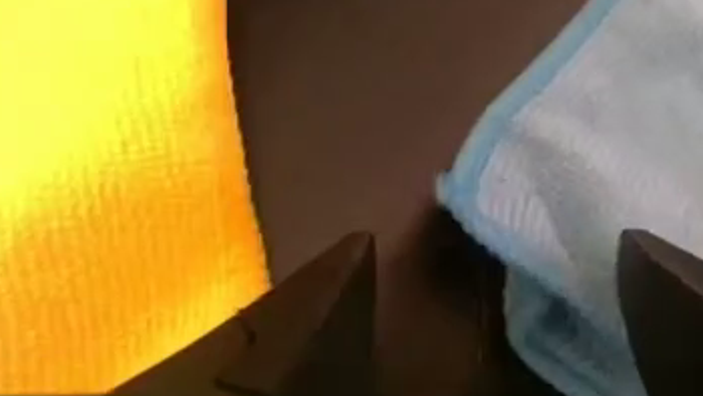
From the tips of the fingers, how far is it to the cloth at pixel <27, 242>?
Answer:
0.076 meters.
